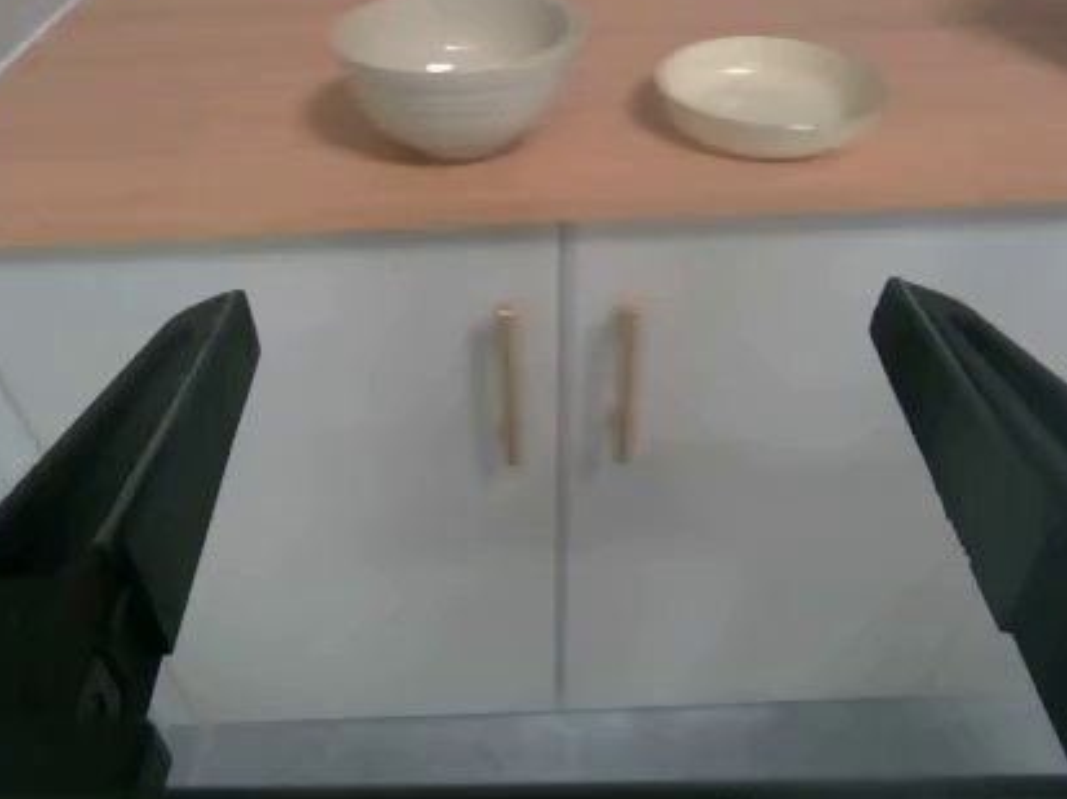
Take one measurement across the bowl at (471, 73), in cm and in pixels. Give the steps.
True size ≈ 12.2 cm
Edges: (347, 73), (567, 73)
Size in the image = 567 - 347 = 220 px
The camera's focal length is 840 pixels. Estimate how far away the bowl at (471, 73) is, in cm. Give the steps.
Distance from the camera = focal length × true size / size in the image = 840 × 12.2 / 220 = 46.6 cm
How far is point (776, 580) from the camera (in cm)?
76.9
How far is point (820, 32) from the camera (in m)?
0.687
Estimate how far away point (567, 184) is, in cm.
49.0
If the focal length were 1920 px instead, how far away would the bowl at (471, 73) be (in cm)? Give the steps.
Distance from the camera = focal length × true size / size in the image = 1920 × 12.2 / 220 = 106.5 cm
